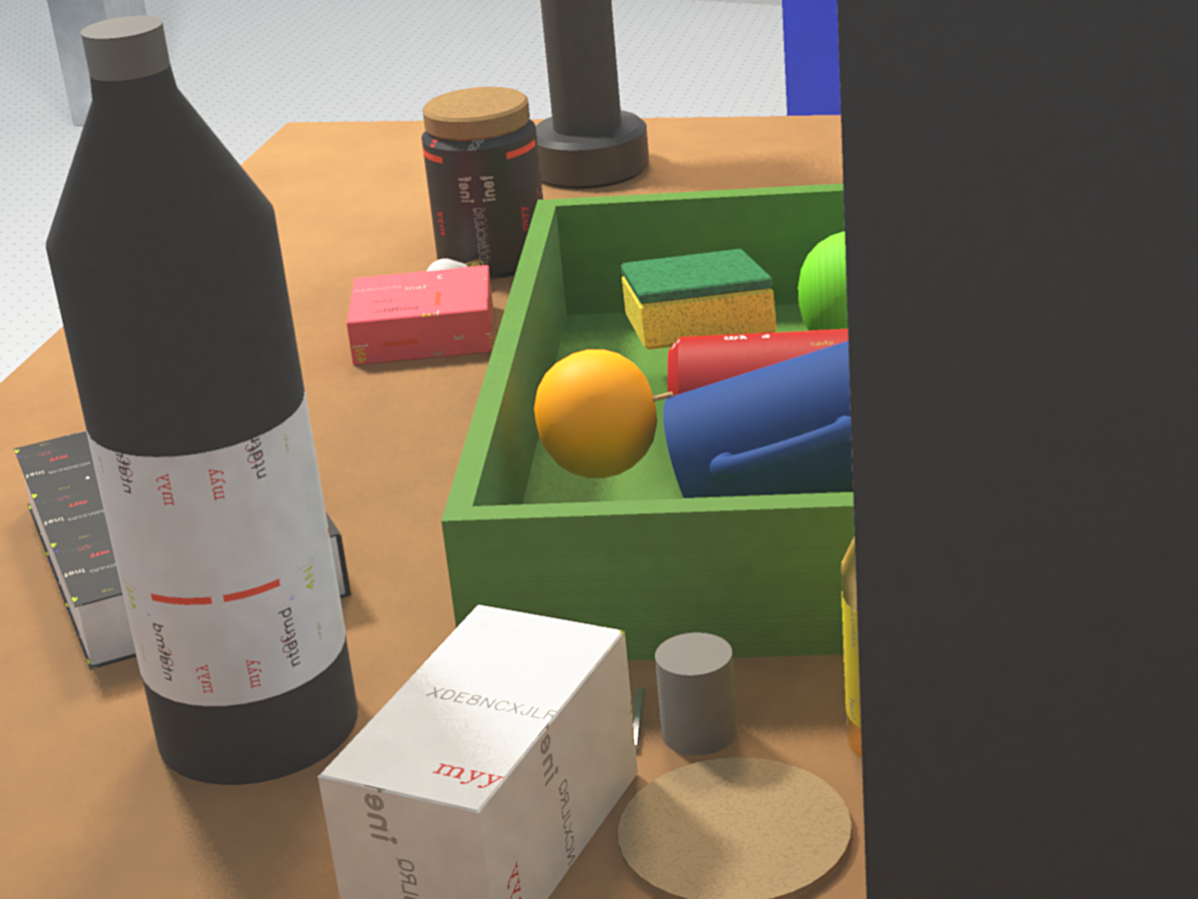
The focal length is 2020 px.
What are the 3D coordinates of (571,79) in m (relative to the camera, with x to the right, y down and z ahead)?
(-0.020, -0.265, 1.446)

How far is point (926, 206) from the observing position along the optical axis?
51.1 cm

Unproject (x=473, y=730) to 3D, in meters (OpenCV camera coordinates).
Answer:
(-0.046, 0.104, 0.745)

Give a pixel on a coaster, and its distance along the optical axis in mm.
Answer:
(735, 831), 784 mm

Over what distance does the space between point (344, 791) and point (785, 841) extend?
6.79 inches

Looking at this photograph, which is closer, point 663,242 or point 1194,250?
point 1194,250

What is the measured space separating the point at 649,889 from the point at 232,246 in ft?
0.944

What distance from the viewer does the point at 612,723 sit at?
79.9cm

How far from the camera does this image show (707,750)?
83.7cm

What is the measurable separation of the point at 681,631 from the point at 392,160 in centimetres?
75.8

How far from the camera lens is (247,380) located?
2.542 ft

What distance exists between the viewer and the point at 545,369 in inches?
45.18

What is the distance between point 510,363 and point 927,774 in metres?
0.475

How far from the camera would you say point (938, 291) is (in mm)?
521

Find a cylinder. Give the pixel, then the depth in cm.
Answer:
[696, 693], 82.3 cm

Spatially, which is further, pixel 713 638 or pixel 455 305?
pixel 455 305

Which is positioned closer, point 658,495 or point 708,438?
point 708,438

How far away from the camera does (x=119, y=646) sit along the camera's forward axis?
0.941 m

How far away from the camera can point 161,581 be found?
80.6 cm
